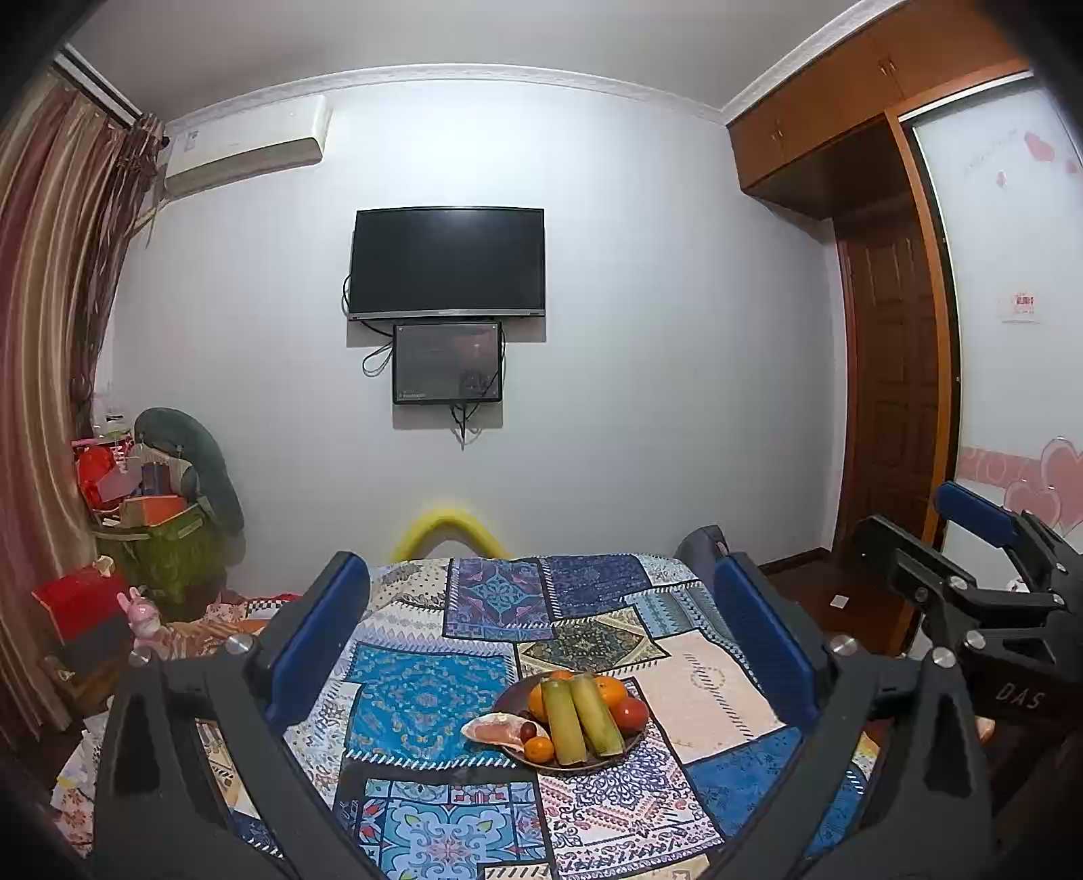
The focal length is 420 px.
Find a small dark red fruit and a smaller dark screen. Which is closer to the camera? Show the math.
Small dark red fruit: pixel (526, 732), depth ~ 40.6 cm
Smaller dark screen: pixel (447, 363), depth ~ 144.2 cm
Comparison: 40.6 < 144.2
Answer: small dark red fruit
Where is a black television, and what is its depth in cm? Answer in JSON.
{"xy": [447, 263], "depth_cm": 141.1}
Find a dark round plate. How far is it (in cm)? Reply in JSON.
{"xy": [627, 739], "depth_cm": 40.0}
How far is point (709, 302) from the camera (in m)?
1.721
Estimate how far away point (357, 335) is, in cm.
143.6
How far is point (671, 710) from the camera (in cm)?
46.3
